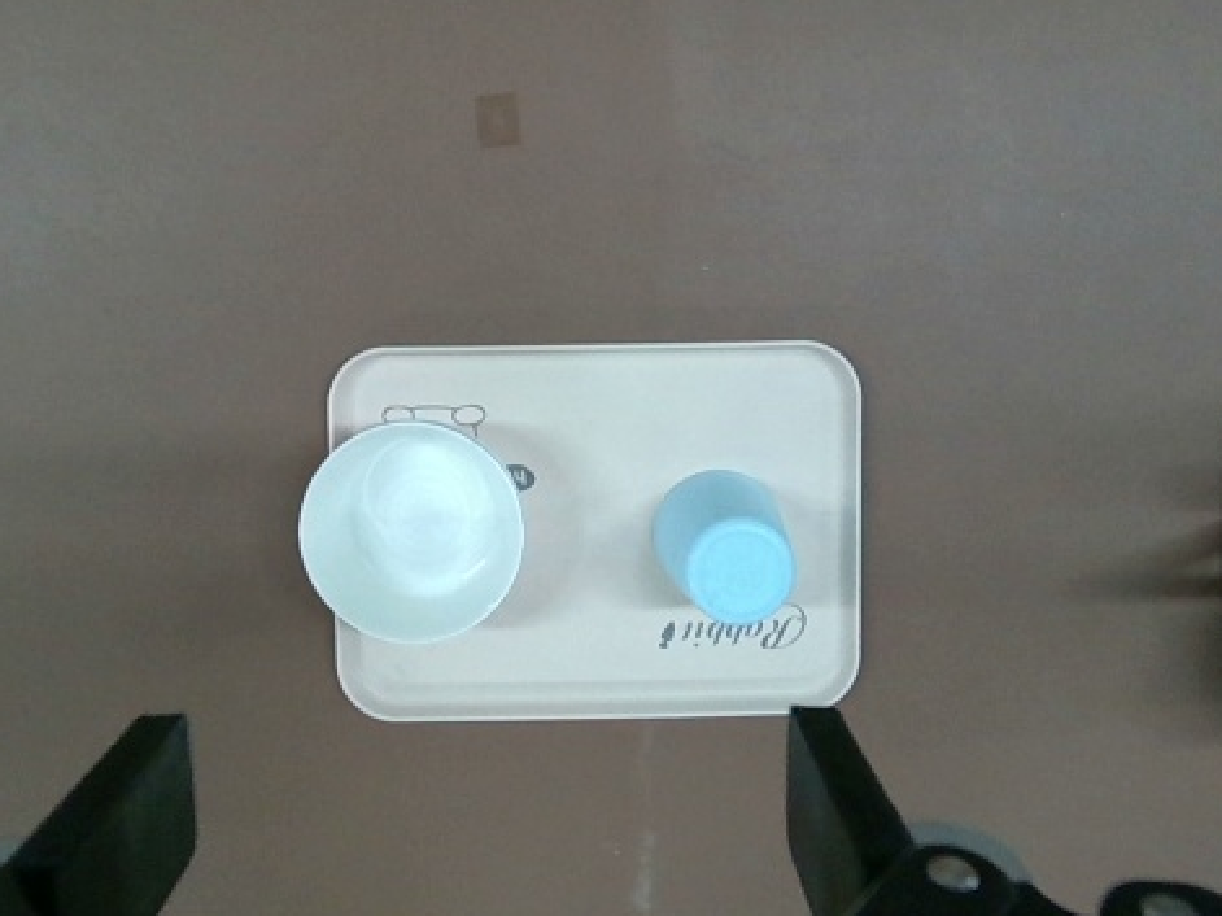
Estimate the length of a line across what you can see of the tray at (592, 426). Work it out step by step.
Physical size ~ 22.1 cm
Edge pixels: (594, 347), (601, 718)
Size in pixels = sqrt((601 - 594)**2 + (718 - 347)**2) = 371 px
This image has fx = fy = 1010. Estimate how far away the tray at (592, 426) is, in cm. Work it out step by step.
Depth = focal length * physical size / size in pixels = 1010 * 22.1 / 371 = 60.2 cm
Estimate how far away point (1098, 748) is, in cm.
59.9
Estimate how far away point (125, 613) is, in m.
0.596
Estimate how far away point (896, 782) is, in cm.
60.1
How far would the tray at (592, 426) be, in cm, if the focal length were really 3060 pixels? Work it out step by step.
Depth = focal length * physical size / size in pixels = 3060 * 22.1 / 371 = 182.3 cm
